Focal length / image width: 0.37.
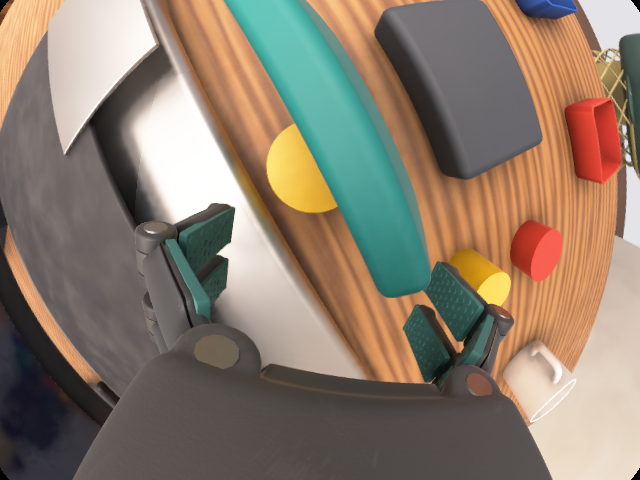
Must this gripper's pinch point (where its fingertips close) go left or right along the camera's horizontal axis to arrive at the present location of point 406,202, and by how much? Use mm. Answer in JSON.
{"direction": "right", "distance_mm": 19}

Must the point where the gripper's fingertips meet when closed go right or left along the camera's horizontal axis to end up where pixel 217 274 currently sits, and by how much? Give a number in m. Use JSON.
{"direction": "left", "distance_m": 0.057}

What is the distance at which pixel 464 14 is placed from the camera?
0.288 ft

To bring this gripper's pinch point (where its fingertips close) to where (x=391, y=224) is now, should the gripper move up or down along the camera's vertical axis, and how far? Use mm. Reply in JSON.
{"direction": "up", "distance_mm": 24}

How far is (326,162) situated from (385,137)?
0.097ft

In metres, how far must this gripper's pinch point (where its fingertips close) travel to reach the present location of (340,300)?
0.09

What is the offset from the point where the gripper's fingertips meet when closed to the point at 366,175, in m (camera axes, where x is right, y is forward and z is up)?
(0.007, -0.069, 0.036)

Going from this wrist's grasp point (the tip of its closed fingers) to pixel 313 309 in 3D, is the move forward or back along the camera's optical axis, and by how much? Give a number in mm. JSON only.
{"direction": "forward", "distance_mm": 53}

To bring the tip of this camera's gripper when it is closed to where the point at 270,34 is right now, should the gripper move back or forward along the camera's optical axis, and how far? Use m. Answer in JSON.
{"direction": "back", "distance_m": 0.081}

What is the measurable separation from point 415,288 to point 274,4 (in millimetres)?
95

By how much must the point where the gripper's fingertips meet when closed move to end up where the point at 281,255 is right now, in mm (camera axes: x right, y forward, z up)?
(-32, 38, 9)

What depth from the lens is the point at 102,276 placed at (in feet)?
0.46

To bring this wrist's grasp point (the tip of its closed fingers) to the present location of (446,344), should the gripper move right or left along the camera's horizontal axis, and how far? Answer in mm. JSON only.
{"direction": "right", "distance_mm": 58}

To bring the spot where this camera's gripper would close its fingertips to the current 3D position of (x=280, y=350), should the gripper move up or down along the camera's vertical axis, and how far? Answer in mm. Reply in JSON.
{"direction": "down", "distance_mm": 79}

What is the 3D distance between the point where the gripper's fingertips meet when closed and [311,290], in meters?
0.06

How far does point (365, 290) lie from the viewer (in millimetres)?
201

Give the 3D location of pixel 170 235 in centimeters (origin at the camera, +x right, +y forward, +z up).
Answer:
(-4.9, 6.7, 0.1)

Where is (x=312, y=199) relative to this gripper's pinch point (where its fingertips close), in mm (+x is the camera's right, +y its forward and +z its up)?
(-10, 13, 44)

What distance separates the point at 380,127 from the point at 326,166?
0.094 ft

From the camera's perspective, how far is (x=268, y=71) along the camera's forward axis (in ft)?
0.17
